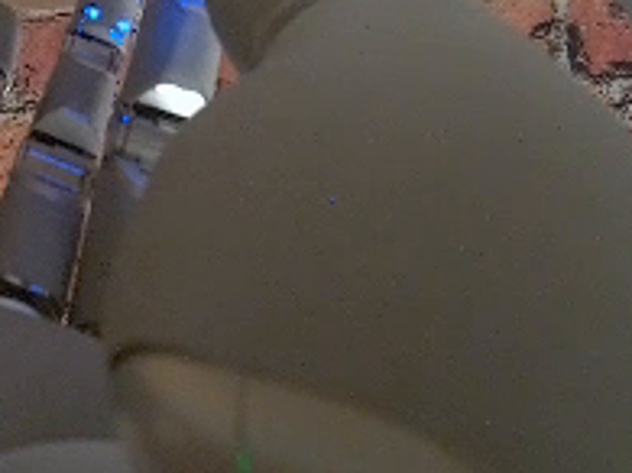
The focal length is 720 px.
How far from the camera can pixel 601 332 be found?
0.05 m

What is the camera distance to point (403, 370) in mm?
51

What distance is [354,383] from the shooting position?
0.05 m

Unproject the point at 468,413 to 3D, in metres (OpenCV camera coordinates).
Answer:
(0.008, 0.009, 0.050)

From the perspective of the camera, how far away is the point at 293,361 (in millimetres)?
50

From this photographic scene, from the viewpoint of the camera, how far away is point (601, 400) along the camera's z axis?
5.3 cm

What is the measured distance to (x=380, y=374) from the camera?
5.0cm

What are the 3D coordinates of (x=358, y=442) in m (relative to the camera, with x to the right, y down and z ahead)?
(0.002, 0.011, 0.050)

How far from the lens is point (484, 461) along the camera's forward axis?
5.0 centimetres

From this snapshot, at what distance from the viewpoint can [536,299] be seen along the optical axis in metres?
0.05

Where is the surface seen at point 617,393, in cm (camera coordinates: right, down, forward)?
(1.7, 0.8, 5.3)

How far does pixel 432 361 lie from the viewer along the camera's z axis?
51mm
